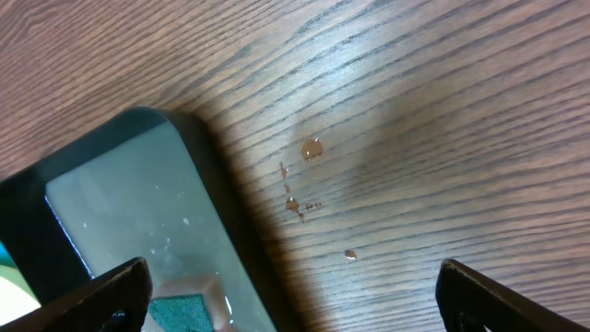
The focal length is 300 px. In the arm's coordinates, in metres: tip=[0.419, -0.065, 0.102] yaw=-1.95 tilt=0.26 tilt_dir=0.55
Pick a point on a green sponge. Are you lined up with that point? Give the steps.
Green sponge: pixel (179, 313)
Spot straight below the gripper: (327, 175)
Error right in the picture: about -0.102 m
Error up in the picture: about -0.106 m
Picture right, in the arm's axes = (cos(yaw), sin(yaw)) = (cos(-1.95), sin(-1.95)) = (-0.370, -0.929)
Picture up, in the arm's axes = (-sin(yaw), cos(yaw)) = (0.929, -0.370)
Move = error right * picture right + error up * picture up = -0.102 * (-0.370, -0.929) + (-0.106) * (0.929, -0.370) = (-0.061, 0.134) m
Target = tip + move = (0.419, -0.065) + (-0.061, 0.134) = (0.358, 0.069) m
Length of the move = sqrt((-0.061)^2 + 0.134^2) = 0.147 m
Lined up (within 0.02 m)? 0.147 >= 0.02, so no
